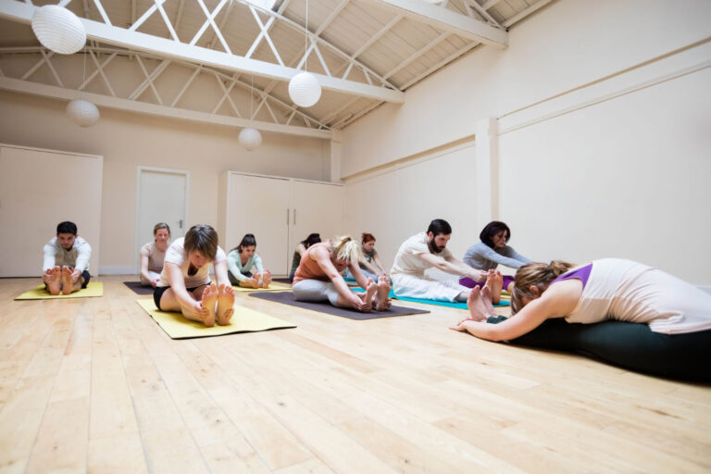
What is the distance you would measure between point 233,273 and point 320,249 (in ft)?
6.92

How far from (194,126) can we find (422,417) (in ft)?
27.7

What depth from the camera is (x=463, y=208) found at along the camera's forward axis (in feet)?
19.0

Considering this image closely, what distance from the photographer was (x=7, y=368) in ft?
4.80

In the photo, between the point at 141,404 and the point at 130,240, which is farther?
the point at 130,240

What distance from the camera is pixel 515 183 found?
4.99 m

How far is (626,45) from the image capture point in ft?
12.5

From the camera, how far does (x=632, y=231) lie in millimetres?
3744

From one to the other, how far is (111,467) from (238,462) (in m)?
0.26

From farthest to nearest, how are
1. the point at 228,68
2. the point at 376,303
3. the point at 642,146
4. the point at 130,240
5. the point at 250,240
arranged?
the point at 130,240 > the point at 228,68 > the point at 250,240 > the point at 642,146 > the point at 376,303

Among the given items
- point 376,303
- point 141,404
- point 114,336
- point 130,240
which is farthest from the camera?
point 130,240

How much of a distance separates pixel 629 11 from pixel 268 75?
176 inches

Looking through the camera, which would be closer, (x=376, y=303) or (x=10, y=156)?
(x=376, y=303)

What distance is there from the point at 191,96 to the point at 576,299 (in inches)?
333

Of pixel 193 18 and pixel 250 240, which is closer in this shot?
pixel 250 240

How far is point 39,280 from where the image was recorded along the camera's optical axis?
5863 millimetres

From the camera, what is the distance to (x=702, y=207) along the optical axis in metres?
3.27

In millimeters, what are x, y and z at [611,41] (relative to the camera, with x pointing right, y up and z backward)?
(2581, 1974, -3910)

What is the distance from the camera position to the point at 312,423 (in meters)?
1.04

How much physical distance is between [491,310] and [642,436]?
1.55m

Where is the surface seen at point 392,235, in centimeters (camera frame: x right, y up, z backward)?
(71, 3, -736)

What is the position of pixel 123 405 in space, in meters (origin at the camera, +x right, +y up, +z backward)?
(-0.68, -0.50, -1.14)

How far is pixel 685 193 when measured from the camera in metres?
3.38
